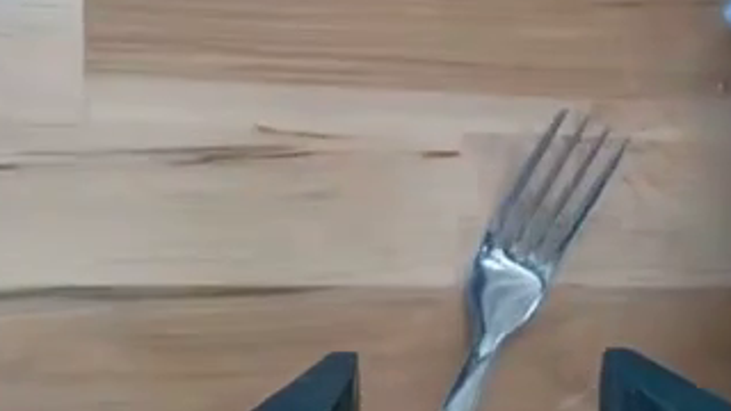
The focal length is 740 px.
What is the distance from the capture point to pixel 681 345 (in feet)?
0.74

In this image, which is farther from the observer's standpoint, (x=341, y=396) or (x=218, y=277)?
(x=218, y=277)

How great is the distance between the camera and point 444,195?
8.48 inches

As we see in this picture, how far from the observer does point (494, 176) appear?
0.710 ft

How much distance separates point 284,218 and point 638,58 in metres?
0.11

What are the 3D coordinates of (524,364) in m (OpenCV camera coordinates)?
(0.049, 0.049, 0.222)

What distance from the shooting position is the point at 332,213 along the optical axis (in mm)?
213

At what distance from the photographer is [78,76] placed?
20.3 centimetres

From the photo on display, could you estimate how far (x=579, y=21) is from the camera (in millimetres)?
216

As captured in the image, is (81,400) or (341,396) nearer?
(341,396)

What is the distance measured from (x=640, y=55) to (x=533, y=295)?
0.08 meters

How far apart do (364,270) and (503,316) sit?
1.74 inches

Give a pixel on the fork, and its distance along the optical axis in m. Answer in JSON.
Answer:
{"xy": [501, 293], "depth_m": 0.219}

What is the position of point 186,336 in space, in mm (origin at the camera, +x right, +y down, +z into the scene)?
(-50, 37, 211)

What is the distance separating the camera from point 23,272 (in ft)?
0.67

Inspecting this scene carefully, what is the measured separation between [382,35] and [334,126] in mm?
29

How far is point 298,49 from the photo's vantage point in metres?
0.21
